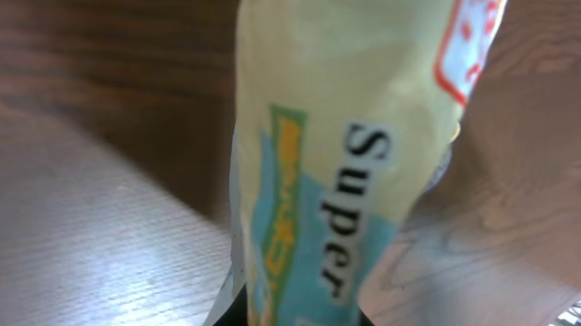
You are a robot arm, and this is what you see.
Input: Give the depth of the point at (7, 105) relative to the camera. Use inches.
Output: 6.6 in
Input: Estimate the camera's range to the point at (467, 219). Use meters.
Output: 0.387 m
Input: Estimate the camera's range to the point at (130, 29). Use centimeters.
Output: 19.1 cm
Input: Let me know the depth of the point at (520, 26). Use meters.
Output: 0.384 m
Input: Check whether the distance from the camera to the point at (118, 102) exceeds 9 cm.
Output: yes
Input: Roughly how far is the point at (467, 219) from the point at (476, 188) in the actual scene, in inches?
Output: 1.7 in
